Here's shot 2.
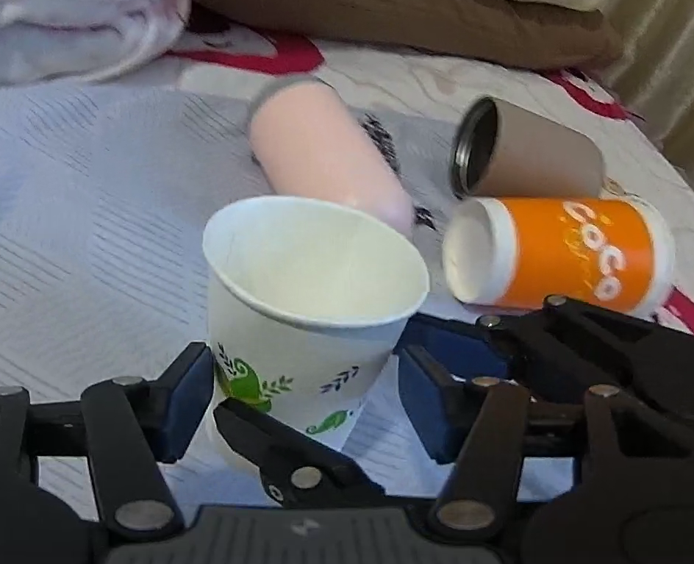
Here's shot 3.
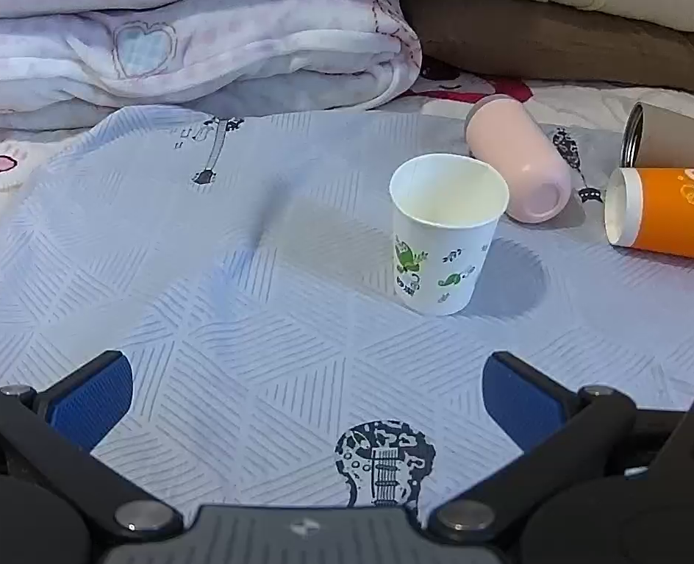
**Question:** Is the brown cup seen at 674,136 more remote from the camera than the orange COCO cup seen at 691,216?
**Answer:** Yes

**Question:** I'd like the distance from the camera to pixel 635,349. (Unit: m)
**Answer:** 0.317

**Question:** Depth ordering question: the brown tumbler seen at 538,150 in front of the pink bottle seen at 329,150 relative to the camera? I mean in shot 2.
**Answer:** No

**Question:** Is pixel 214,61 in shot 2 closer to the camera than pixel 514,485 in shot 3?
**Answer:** No

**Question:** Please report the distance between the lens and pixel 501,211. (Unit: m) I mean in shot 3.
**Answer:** 0.283

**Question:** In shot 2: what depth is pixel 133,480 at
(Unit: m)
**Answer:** 0.070

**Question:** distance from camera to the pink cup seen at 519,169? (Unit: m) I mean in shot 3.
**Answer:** 0.376

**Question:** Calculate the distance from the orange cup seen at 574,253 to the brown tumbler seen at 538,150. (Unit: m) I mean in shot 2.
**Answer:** 0.091

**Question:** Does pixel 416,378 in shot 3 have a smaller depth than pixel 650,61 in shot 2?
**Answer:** Yes

